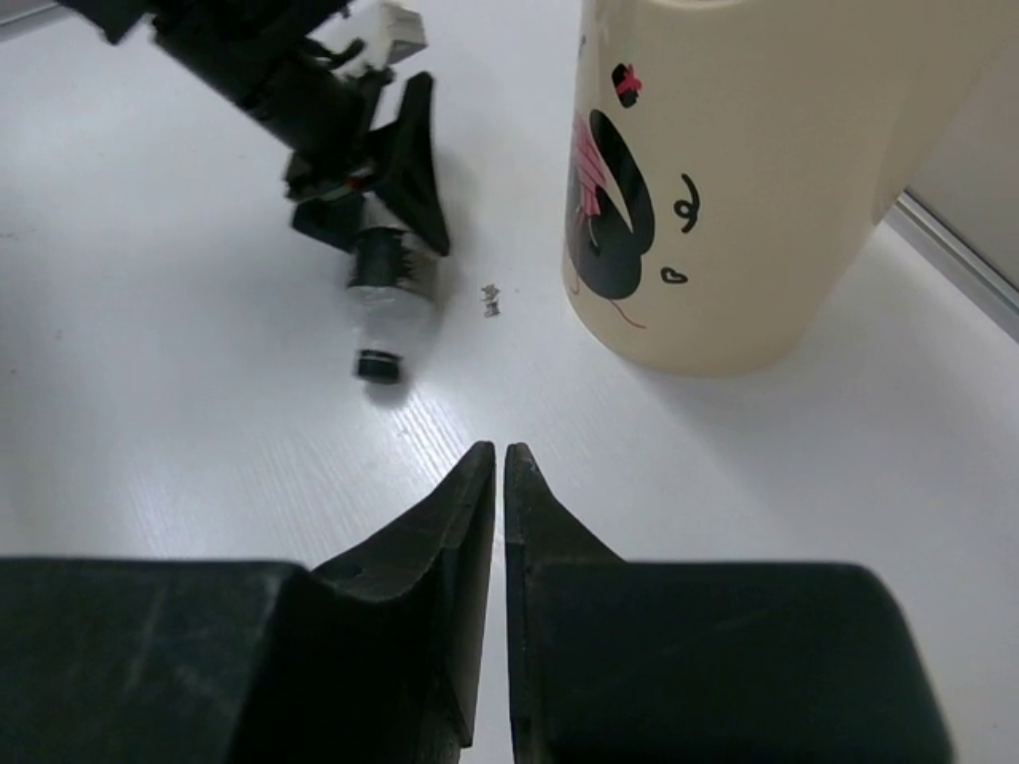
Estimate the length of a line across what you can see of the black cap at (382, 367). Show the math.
Actual size ≈ 3.2 cm
Edge pixels: (355, 363), (401, 371)
Size in the image = sqrt((401 - 355)^2 + (371 - 363)^2) = 47 px
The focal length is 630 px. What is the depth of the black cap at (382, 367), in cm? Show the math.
Distance from the camera = focal length * actual size / size in the image = 630 * 3.2 / 47 = 42.9 cm
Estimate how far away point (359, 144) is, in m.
0.389
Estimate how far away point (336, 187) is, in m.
0.397
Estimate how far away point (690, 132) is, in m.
0.272
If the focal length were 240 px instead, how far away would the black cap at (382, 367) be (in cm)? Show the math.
Distance from the camera = focal length * actual size / size in the image = 240 * 3.2 / 47 = 16.3 cm
